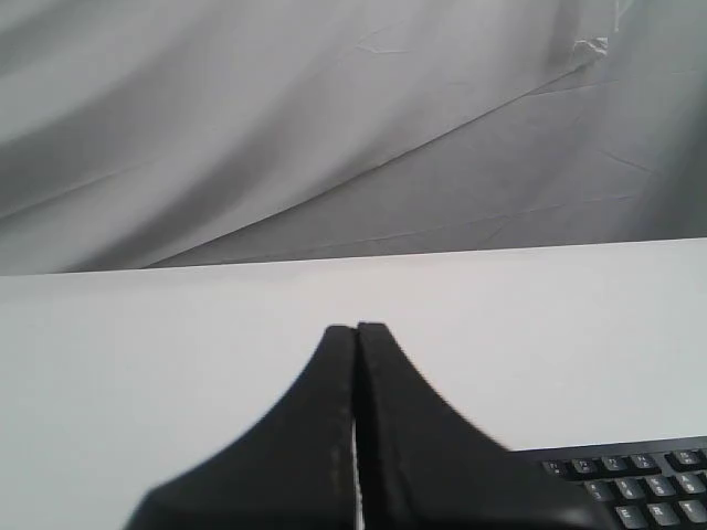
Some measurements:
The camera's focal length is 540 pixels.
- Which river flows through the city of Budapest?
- The Danube flows through Budapest.
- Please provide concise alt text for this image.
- A dark gripper points over a white table with part of a black keyboard at the lower right and grey-white sheeting behind.
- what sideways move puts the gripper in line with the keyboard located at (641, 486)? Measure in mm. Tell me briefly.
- Just about 113 mm to the right.
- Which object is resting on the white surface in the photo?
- A black keyboard, only partly in view, is resting on the white surface.
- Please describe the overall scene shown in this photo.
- The photo shows a mostly bare white tabletop with part of a black keyboard in the lower right corner. Wrinkled white and grey sheeting hangs behind the table. The dark fingers of a gripper extend into view from the bottom edge.
